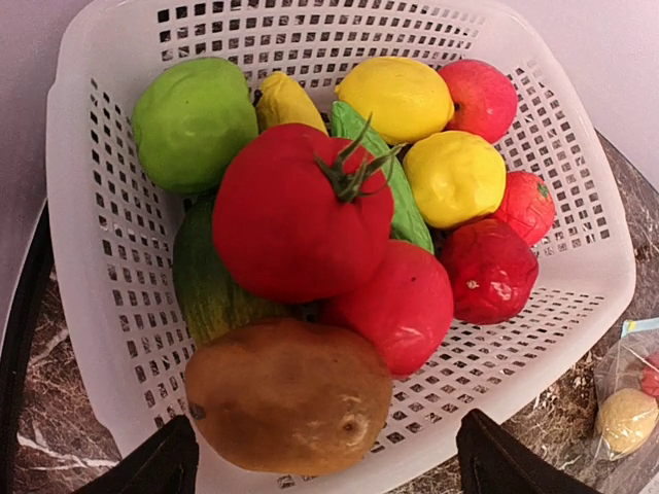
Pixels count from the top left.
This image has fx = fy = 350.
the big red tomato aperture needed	0.07m
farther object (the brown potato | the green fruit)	the green fruit
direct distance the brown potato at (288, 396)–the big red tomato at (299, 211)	0.06m
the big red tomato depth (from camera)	0.12m
